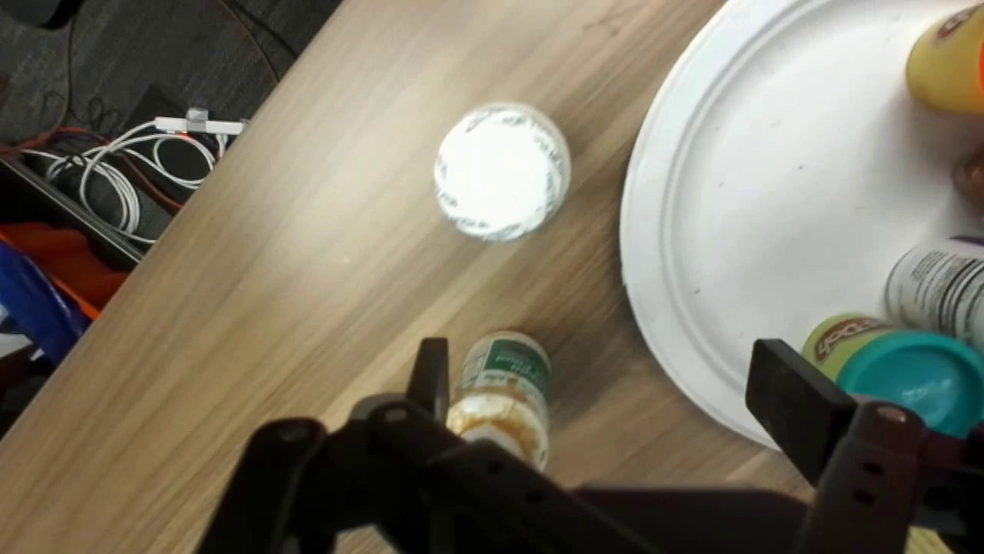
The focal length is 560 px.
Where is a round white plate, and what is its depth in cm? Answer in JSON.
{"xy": [653, 230], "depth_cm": 23.1}
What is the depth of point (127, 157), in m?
1.384
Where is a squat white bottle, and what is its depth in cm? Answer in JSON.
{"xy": [502, 170], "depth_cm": 16.9}
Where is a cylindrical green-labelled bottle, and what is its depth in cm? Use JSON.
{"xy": [512, 365], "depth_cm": 22.5}
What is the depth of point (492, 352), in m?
0.238
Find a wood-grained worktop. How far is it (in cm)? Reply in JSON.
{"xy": [307, 268], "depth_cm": 27.2}
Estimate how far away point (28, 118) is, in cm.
139.7
